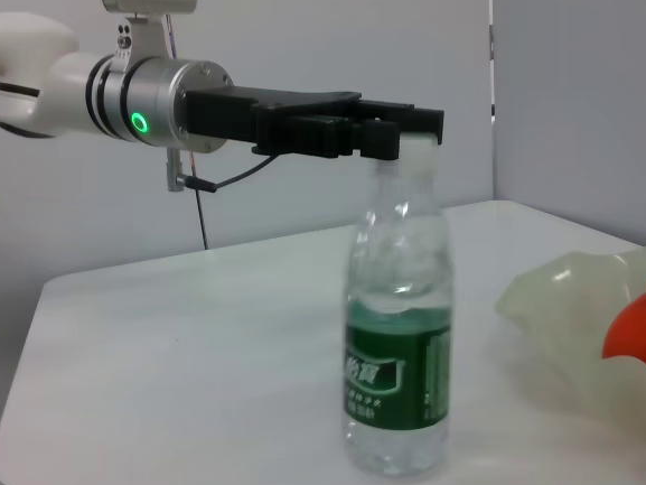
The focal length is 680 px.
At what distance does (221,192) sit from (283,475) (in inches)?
20.16

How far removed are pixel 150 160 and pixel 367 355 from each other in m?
0.545

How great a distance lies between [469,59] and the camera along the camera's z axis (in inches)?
35.33

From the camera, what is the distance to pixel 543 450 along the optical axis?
384mm

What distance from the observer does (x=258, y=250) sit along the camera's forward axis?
0.821m

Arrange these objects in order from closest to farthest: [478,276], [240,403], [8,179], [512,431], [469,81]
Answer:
[512,431] → [240,403] → [478,276] → [8,179] → [469,81]

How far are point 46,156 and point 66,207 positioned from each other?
0.062 m

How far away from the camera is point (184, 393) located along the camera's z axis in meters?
0.488

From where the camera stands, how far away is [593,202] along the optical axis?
0.770 meters

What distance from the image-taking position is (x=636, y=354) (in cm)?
40.3

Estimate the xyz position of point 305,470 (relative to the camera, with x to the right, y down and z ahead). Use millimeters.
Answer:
(-10, 129, 384)

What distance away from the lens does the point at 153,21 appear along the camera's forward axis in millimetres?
446

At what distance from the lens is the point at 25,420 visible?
0.472 metres

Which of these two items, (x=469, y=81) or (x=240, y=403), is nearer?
(x=240, y=403)

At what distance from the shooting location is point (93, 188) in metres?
0.796

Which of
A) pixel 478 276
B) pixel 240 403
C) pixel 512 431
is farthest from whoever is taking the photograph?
pixel 478 276

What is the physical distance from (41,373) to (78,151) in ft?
1.054

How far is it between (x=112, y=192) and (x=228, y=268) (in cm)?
17.2

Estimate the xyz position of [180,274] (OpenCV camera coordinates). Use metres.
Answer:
(-0.158, 0.036, 0.751)

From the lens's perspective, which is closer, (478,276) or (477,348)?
(477,348)

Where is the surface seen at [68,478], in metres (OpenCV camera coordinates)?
(-0.149, 0.139, 0.399)

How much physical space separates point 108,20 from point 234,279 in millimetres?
320

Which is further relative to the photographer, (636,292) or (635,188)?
(635,188)
